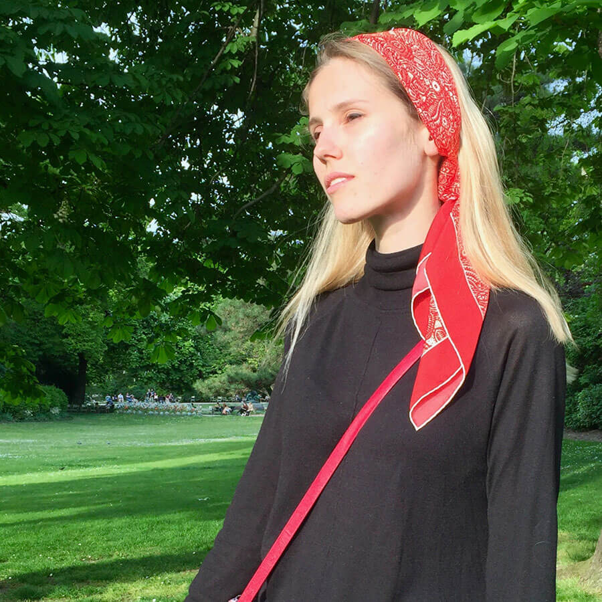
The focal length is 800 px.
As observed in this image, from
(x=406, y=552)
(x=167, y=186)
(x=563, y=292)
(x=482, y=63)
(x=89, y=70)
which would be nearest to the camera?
(x=406, y=552)

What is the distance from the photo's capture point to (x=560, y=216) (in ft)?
38.0

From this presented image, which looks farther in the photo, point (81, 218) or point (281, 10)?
point (281, 10)

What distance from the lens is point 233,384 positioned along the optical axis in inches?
2140

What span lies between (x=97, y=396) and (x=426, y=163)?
59.2 m

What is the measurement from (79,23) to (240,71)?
326 centimetres

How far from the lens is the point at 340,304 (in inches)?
75.9

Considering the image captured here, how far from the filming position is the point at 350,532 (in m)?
1.57

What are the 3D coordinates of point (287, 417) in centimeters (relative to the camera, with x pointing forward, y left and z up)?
(174, 3, -25)

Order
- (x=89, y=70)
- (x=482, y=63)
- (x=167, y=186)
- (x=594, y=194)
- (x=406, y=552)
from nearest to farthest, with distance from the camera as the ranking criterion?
1. (x=406, y=552)
2. (x=89, y=70)
3. (x=167, y=186)
4. (x=482, y=63)
5. (x=594, y=194)

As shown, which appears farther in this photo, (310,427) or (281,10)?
(281,10)

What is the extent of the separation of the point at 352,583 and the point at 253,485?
0.36 m

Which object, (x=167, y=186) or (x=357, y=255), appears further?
(x=167, y=186)

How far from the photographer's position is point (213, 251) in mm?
8086

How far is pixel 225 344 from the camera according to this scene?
58844 millimetres

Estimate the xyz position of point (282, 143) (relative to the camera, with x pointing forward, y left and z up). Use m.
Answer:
(7.42, 0.17, 1.46)

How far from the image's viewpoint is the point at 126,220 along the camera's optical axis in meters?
7.91

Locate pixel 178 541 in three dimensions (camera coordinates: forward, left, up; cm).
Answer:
(1071, 163, -321)

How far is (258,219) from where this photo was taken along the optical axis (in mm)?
8375

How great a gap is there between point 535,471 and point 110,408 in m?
51.8

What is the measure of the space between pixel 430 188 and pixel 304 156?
5457 mm

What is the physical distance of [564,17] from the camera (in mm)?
4332

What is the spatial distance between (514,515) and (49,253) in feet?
16.8
